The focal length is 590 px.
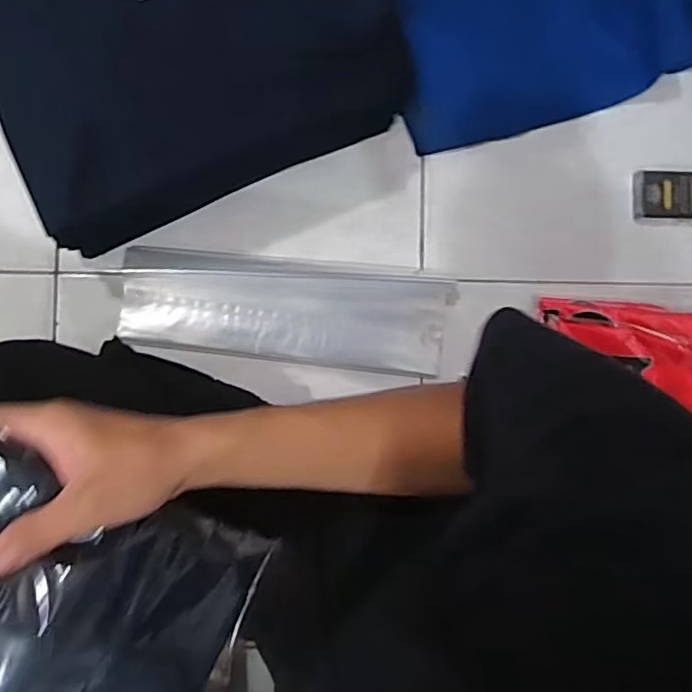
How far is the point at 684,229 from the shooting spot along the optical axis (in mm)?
709

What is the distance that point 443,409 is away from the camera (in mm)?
398

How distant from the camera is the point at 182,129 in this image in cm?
54.9

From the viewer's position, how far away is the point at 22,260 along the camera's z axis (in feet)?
1.958

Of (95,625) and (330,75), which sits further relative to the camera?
(330,75)

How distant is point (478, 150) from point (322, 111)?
195 millimetres

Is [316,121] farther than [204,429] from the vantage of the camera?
Yes

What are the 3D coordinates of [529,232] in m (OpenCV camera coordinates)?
(0.207, -0.130, 0.693)

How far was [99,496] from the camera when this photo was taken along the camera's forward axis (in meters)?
0.308

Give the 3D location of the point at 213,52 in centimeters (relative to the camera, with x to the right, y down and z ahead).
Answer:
(-12.3, -27.2, 52.3)

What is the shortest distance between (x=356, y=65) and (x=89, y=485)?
0.459 meters

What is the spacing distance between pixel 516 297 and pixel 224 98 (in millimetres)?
377

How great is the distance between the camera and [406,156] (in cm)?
66.6

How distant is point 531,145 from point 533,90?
0.217ft

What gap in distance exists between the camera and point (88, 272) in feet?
1.983

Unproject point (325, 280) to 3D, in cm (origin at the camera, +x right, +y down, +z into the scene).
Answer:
(-2.4, -7.3, 65.6)

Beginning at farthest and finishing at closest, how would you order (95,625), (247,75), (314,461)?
(247,75)
(314,461)
(95,625)

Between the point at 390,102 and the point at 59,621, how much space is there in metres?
0.538

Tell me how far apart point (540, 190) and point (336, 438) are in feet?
1.462

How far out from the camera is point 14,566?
31.0 cm

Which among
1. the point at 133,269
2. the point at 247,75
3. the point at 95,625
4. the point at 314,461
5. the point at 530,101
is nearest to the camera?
the point at 95,625

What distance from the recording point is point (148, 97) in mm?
518

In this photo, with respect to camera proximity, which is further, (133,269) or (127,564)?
(133,269)
